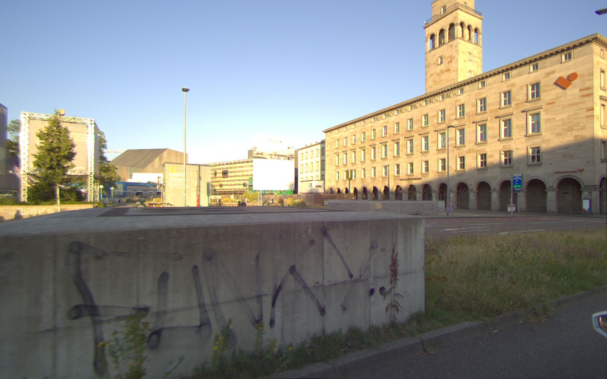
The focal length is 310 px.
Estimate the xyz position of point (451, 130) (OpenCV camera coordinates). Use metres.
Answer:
(24.53, -9.91, 52.37)

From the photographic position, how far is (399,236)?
3.33 m

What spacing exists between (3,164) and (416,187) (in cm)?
6417

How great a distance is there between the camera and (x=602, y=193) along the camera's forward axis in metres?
38.4

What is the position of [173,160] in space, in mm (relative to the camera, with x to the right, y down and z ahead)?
(-10445, -2361, 24519)

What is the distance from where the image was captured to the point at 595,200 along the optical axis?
4502cm

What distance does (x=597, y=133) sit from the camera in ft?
123

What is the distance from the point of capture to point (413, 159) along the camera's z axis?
59.6m

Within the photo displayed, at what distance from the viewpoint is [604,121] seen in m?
38.5

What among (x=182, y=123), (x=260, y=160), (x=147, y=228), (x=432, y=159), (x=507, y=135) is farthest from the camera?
(x=432, y=159)

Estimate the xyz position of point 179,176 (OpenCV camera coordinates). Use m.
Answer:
(-9.97, -1.19, 24.51)

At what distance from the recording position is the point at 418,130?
191 ft

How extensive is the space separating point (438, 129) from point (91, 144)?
50.7 meters

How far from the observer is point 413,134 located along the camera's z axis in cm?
5943

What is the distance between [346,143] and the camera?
7829 cm

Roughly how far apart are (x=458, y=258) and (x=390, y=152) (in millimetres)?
61576

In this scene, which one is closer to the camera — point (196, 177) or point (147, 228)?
point (147, 228)

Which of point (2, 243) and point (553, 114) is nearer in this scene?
point (2, 243)

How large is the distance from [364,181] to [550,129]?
122 ft

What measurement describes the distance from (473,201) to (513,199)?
17.4ft

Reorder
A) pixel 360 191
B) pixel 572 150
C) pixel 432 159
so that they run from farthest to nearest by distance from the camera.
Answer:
pixel 360 191
pixel 432 159
pixel 572 150

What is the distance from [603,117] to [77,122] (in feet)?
194
